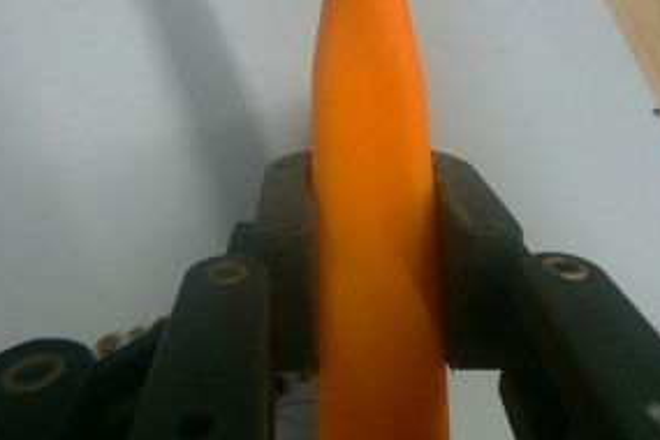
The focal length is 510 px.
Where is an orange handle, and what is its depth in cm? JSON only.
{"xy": [380, 394], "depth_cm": 8.0}
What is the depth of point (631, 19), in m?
0.263
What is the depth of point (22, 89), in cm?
13.4
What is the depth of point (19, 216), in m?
0.126
